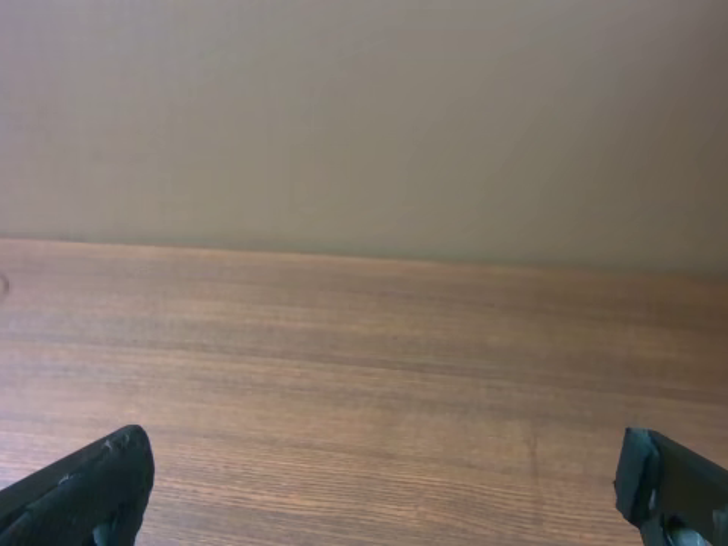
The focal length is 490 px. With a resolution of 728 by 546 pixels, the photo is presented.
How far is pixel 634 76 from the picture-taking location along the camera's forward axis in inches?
20.24

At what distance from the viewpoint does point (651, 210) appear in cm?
57.1

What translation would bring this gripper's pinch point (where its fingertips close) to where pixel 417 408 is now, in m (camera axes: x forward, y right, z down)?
(0.285, 0.037, 0.070)

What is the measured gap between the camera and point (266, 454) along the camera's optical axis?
1.125 feet

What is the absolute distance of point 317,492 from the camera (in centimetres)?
31.3

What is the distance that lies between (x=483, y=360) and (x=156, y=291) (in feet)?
1.196

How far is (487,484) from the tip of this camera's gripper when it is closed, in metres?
0.252

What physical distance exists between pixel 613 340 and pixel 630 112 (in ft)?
0.856

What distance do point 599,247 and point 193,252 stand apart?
0.525 meters

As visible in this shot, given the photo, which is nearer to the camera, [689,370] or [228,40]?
[689,370]

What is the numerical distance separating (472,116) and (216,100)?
307mm

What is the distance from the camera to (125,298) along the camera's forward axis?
0.552 metres

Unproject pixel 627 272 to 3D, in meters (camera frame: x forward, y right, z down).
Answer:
(0.586, 0.325, -0.001)

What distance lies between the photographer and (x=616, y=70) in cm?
51.4

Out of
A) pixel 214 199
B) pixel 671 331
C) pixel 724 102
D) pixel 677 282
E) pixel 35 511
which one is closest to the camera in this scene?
pixel 35 511

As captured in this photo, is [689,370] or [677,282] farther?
[677,282]

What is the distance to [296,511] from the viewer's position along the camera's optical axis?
301 millimetres

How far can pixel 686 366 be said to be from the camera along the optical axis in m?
0.418

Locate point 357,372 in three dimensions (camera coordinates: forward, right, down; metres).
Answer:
(0.424, -0.005, 0.085)

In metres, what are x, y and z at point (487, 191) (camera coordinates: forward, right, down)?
(0.595, 0.152, -0.099)

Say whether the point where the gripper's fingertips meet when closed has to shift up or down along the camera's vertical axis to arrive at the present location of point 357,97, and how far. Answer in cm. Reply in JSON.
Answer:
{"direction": "up", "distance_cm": 23.8}

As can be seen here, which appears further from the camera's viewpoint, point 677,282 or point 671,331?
point 677,282

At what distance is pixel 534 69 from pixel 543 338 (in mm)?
295

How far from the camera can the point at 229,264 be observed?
627 millimetres

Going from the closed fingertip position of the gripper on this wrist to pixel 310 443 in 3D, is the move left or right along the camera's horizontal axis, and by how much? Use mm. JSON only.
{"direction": "left", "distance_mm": 43}

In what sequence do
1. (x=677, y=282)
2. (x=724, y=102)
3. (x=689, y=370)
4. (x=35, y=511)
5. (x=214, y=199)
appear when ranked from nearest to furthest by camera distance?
1. (x=35, y=511)
2. (x=689, y=370)
3. (x=724, y=102)
4. (x=677, y=282)
5. (x=214, y=199)

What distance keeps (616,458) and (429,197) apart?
37.0cm
